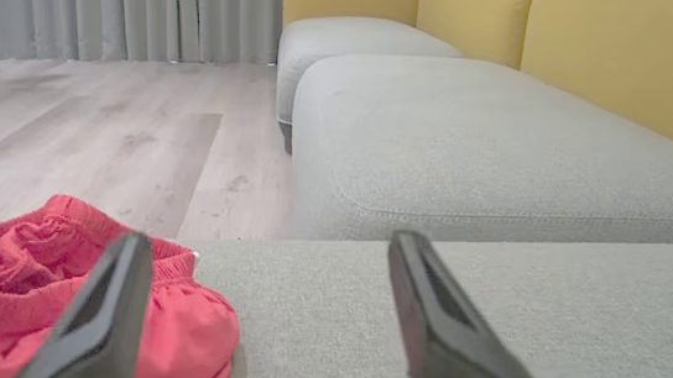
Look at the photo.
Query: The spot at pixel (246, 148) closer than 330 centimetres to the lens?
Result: yes
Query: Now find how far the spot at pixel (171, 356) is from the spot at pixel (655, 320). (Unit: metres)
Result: distance from the spot at pixel (655, 320) to the spot at pixel (171, 356) is roughly 0.290 metres
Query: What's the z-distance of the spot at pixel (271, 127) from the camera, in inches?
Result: The spot at pixel (271, 127) lies at roughly 89.2 inches from the camera.
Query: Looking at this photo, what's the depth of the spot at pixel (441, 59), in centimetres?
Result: The spot at pixel (441, 59) lies at roughly 153.6 centimetres from the camera.
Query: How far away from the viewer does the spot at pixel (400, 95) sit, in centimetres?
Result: The distance from the camera to the spot at pixel (400, 95) is 107.6 centimetres.
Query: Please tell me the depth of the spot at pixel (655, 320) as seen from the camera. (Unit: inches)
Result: The range from the camera to the spot at pixel (655, 320) is 14.9 inches.
